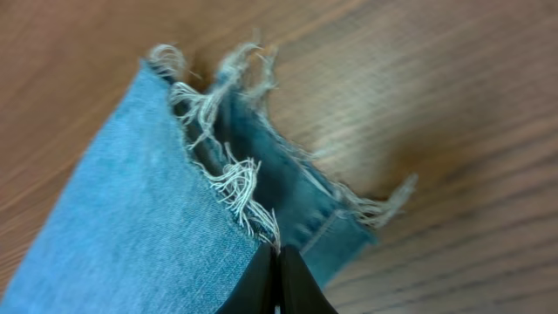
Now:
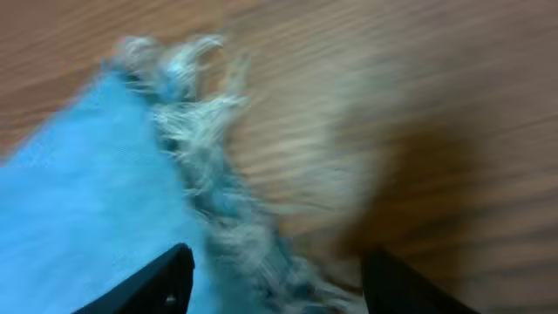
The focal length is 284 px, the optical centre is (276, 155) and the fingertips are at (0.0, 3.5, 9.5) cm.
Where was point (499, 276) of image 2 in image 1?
[510, 199]
